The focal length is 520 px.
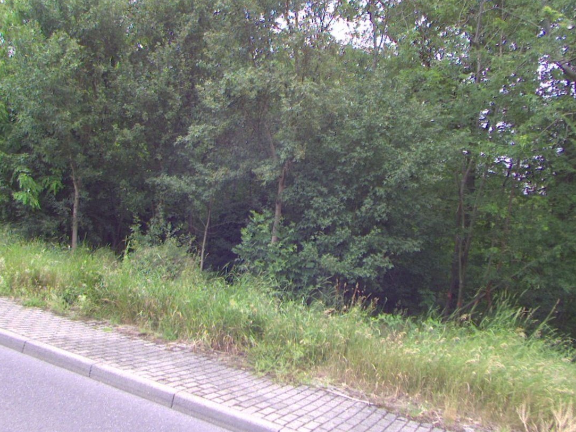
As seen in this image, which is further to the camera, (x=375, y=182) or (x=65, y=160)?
(x=65, y=160)

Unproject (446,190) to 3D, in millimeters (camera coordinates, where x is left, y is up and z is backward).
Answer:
(-5064, 781, -17375)

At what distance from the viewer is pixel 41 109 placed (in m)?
12.7

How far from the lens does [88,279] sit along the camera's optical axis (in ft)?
23.4

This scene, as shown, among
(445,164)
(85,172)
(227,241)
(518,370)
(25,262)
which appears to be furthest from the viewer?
(227,241)

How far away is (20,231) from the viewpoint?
13.9m

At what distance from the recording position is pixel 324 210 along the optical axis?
1048cm

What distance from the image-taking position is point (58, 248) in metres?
13.9

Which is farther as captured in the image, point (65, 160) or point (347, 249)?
point (65, 160)

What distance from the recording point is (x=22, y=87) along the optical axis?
1391cm

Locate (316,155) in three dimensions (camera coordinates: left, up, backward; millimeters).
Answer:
(-601, 1262, -11533)

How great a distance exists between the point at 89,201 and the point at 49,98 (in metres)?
2.86

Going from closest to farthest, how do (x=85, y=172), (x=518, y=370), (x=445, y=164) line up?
(x=518, y=370) → (x=445, y=164) → (x=85, y=172)

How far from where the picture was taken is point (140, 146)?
13681 mm

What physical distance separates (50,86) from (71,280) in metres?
6.77

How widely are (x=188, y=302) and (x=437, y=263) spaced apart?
8.49 meters

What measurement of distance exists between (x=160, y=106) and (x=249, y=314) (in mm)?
8584

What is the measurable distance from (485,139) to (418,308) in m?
5.19

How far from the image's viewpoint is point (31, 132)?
12.9 metres

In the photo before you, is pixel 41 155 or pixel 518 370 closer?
pixel 518 370

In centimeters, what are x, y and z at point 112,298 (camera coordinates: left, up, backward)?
(238, -108, -691)

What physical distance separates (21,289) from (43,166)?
7.75m

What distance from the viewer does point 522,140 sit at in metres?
9.89
